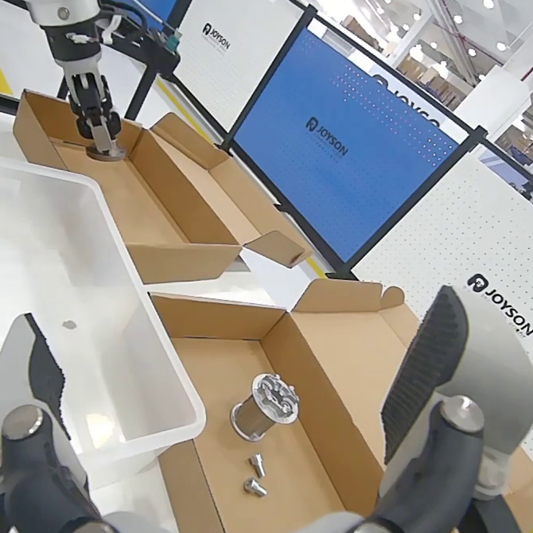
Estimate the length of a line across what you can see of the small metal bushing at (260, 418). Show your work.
True span ~ 6.7 cm
Opposite edges: (245, 439), (286, 384)
Apparent span = sqrt((286 - 245)**2 + (439 - 384)**2) = 69 px
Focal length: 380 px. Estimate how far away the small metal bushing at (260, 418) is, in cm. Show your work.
Depth = focal length * true span / apparent span = 380 * 6.7 / 69 = 36.9 cm
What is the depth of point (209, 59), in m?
3.731
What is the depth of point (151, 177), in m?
0.674
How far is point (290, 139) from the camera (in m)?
3.100
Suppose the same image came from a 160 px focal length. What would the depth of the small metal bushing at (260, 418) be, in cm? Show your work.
Depth = focal length * true span / apparent span = 160 * 6.7 / 69 = 15.5 cm
